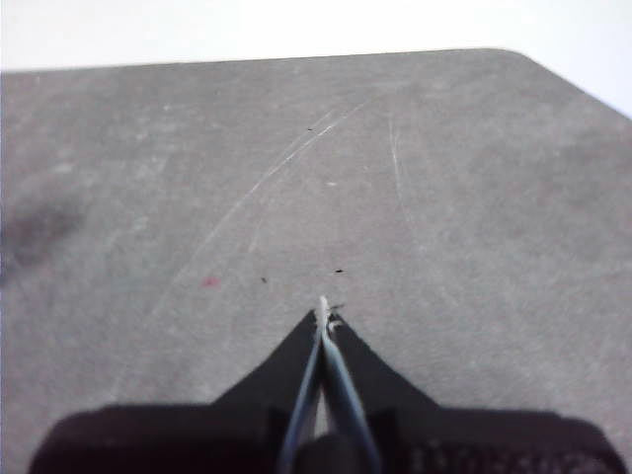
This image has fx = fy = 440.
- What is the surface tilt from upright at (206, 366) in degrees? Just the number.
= 90
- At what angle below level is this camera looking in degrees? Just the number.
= 38
